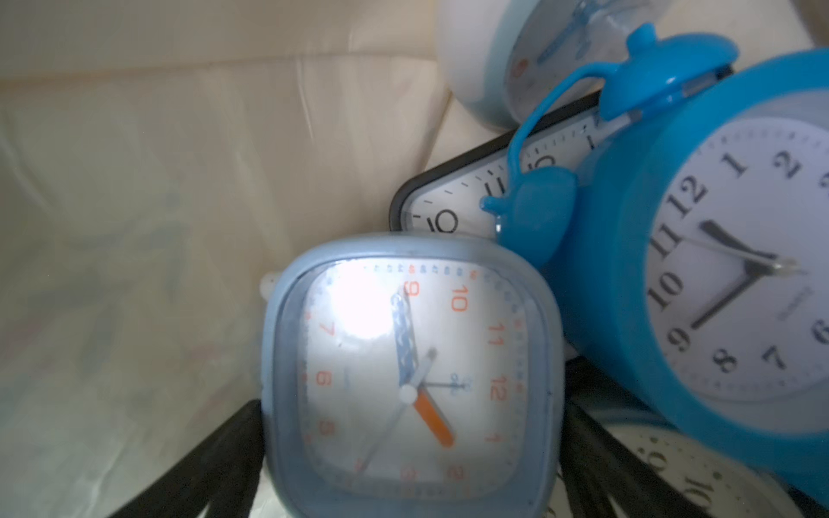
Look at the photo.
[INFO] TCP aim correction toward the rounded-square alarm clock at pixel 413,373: 0.0 cm to the right, then 1.4 cm up
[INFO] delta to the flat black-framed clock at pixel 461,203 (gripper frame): 2.1 cm to the right, then 5.0 cm up, then 6.1 cm forward
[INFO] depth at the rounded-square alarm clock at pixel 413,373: 9.3 cm
